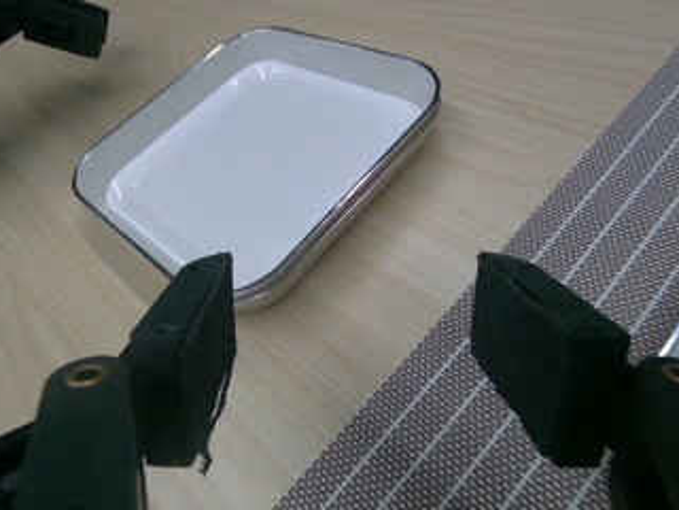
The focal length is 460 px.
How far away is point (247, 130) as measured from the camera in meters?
0.259

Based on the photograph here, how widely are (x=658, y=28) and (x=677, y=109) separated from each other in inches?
2.41

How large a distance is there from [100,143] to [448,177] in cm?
18.6

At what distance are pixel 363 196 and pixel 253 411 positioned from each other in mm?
96

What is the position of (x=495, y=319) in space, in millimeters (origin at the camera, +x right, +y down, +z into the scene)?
(30, 13, 91)

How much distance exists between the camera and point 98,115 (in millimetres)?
310

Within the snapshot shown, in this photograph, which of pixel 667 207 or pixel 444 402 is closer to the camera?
pixel 444 402

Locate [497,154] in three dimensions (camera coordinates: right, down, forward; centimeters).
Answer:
(7.2, -4.6, 21.4)

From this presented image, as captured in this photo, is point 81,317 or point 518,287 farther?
point 81,317

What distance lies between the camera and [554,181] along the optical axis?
0.652 feet

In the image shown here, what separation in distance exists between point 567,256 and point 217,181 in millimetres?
168

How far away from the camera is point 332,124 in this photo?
0.804 feet

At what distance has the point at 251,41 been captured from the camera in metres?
0.279

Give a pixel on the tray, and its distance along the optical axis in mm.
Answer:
[276, 149], 244 mm

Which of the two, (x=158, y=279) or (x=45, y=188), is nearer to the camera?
(x=158, y=279)

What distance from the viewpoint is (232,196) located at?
0.232m

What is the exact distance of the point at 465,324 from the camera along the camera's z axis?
6.73 inches

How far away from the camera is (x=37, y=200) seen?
270 millimetres
